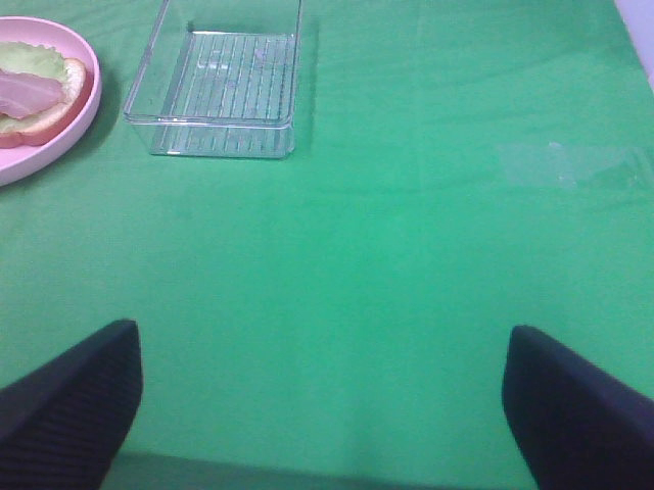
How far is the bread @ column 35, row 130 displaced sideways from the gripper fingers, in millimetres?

left: 230 millimetres

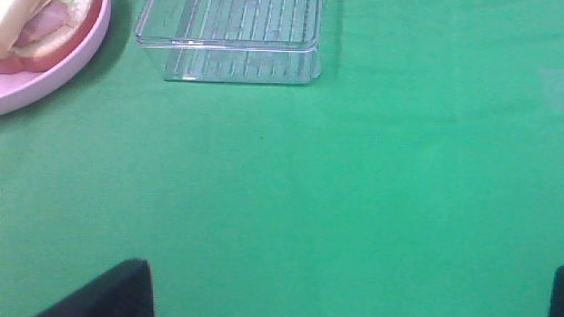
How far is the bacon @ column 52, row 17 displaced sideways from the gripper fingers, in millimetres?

left: 227 millimetres

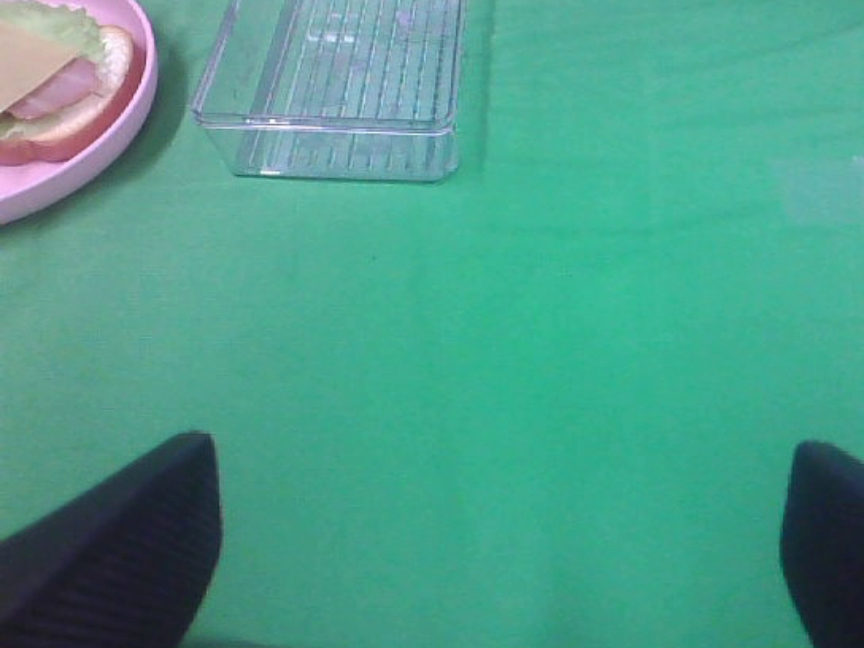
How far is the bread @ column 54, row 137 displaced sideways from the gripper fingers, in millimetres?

left: 230 millimetres

